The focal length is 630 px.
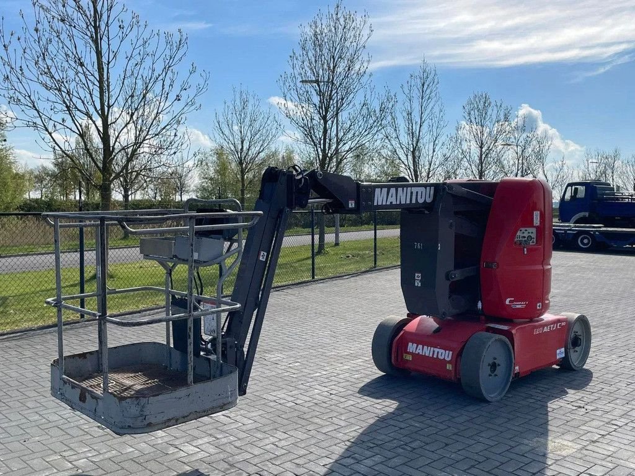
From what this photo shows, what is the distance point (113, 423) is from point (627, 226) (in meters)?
27.5

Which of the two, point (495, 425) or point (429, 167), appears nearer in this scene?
point (495, 425)

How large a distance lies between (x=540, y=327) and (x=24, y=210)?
31062mm

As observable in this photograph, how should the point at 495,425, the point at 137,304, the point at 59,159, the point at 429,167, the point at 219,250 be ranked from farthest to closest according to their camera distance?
the point at 429,167, the point at 59,159, the point at 137,304, the point at 495,425, the point at 219,250

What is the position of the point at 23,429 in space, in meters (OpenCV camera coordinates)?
(-2.66, 1.73, 5.72)

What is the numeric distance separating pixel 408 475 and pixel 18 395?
4.32 meters

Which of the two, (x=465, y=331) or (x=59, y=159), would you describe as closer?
(x=465, y=331)

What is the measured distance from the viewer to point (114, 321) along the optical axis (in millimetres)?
4059

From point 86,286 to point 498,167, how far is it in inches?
965

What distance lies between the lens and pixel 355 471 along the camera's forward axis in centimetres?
483

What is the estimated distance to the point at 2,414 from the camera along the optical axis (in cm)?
609

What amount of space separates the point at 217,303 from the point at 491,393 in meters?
3.28

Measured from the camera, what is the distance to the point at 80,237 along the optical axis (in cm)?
1016

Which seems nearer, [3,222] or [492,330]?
[492,330]

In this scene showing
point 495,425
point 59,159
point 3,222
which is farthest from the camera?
point 3,222

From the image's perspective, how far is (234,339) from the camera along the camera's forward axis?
5.13m

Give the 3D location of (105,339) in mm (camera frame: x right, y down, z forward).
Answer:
(-1425, 680, 4234)

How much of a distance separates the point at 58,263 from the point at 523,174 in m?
32.5

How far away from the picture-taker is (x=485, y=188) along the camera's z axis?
716cm

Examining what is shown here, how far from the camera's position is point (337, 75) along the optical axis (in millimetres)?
21266

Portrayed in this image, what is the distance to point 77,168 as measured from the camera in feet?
51.0

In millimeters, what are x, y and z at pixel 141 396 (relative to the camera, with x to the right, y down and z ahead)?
(-1146, 1033, 4098)

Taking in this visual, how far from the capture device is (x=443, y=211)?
661 cm
